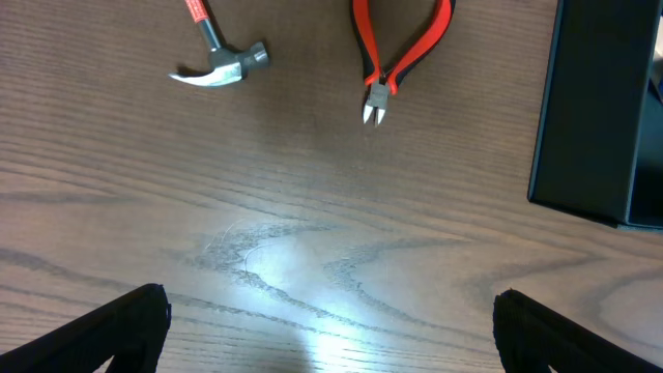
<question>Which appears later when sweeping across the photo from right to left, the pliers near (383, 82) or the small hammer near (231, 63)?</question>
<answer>the small hammer</answer>
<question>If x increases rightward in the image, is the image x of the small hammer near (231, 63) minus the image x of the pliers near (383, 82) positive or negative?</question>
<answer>negative</answer>
